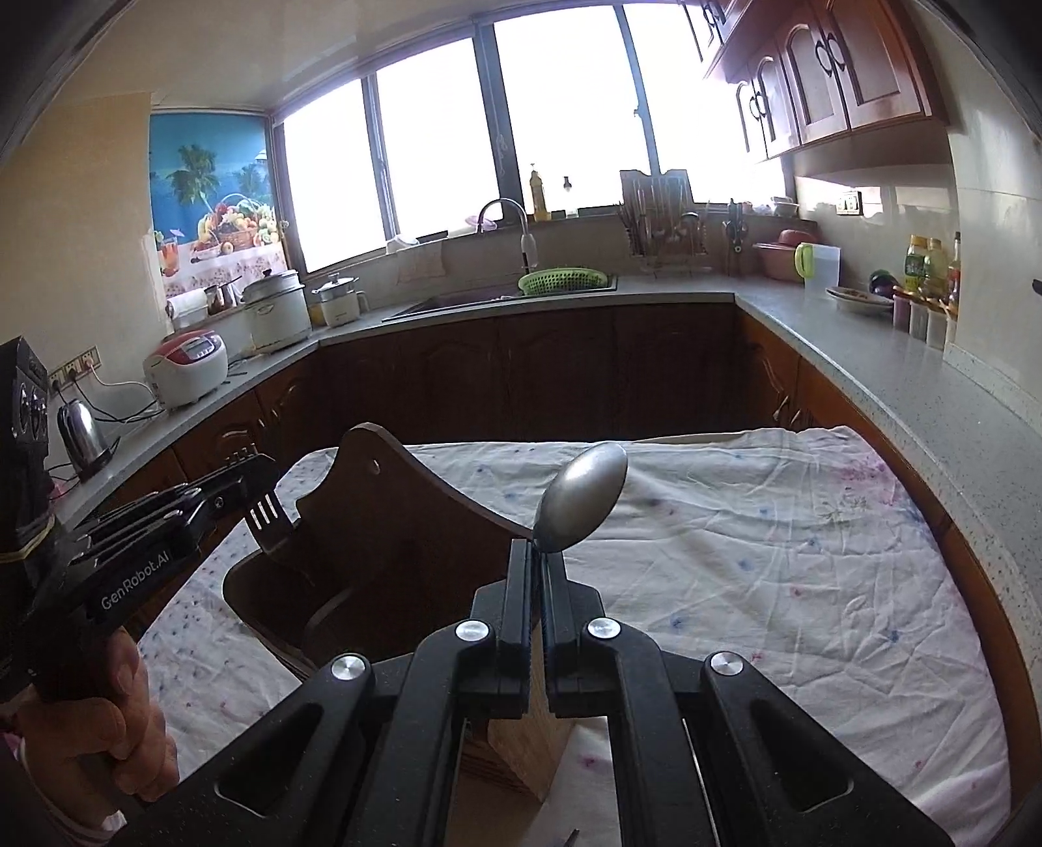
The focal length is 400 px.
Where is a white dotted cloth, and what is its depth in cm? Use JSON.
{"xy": [748, 553], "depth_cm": 27.6}
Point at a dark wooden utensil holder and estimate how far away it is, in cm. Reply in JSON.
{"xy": [365, 520], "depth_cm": 15.7}
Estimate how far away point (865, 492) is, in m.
0.292
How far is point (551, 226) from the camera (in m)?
1.439
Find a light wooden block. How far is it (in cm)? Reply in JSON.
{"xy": [521, 743], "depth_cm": 11.4}
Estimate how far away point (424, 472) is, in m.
0.140
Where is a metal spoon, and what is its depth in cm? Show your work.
Location: (582, 502)
Edge pixels: (539, 550), (620, 445)
Size in the image = √((620 - 539)² + (550 - 445)²) = 133 px
True size ≈ 3.8 cm
Depth = focal length × true size / size in the image = 400 × 3.8 / 133 = 11.4 cm
